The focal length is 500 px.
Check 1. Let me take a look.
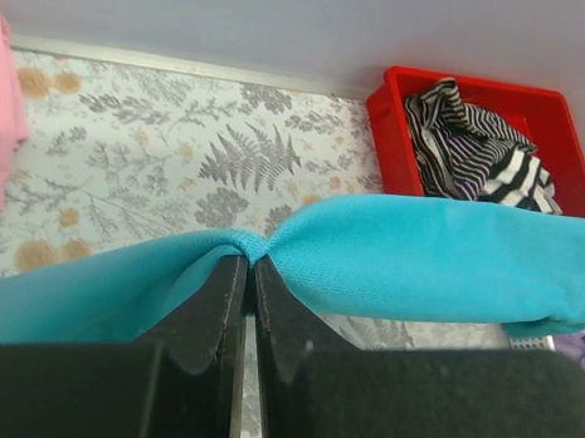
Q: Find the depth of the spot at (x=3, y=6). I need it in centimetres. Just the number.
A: 50.5
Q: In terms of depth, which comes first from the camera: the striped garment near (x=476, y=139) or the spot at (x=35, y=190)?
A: spot at (x=35, y=190)
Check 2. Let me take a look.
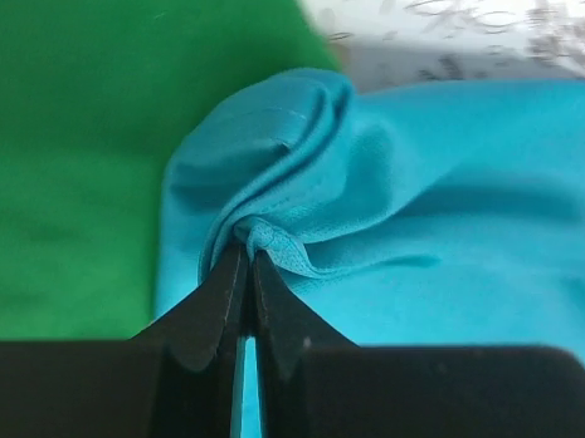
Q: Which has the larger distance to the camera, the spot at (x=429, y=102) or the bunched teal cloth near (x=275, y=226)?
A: spot at (x=429, y=102)
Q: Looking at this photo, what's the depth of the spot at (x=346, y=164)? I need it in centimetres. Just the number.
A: 16.4
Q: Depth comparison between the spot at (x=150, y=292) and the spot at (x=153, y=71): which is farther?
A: spot at (x=150, y=292)
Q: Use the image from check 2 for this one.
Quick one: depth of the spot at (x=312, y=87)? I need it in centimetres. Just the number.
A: 14.4
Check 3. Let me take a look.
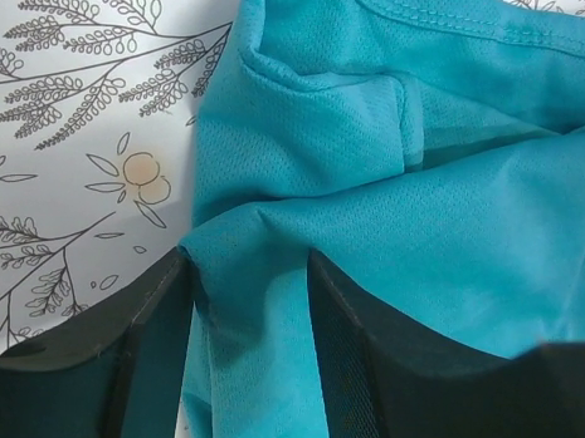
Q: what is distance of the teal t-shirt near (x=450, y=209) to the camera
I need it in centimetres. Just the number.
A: 16.4
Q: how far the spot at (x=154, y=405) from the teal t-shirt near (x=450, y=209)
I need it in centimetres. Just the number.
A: 11.3
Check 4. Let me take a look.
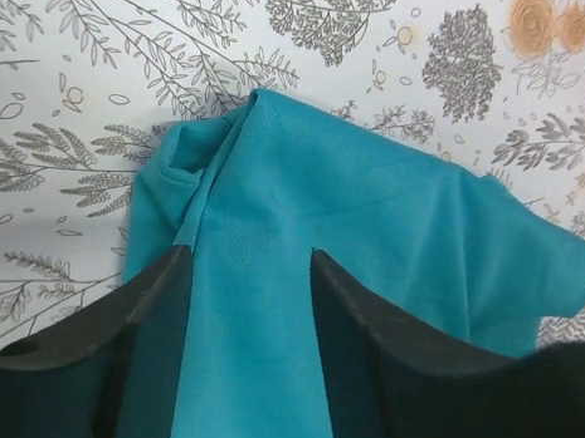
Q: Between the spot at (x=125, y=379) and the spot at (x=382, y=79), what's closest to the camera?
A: spot at (x=125, y=379)
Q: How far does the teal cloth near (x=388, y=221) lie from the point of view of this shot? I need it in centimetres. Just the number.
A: 23.4
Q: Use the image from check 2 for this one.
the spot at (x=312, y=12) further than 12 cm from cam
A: yes
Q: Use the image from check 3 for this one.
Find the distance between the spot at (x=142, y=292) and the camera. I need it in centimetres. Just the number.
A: 10.3
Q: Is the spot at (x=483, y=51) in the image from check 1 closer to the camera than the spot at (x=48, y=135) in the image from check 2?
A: no
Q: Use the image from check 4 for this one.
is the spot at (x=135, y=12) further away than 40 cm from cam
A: no
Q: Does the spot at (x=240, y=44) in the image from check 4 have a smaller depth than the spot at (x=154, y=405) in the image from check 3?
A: no
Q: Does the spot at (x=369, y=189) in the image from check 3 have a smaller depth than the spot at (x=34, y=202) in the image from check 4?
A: yes
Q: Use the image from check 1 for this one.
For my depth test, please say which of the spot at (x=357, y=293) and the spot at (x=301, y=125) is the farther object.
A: spot at (x=301, y=125)
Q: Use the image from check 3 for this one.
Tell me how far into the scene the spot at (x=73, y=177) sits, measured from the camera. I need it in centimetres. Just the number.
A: 13.3
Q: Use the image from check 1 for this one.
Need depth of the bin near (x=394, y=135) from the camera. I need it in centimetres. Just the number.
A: 72.4
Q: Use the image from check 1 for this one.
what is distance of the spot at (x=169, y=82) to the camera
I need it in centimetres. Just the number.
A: 62.0
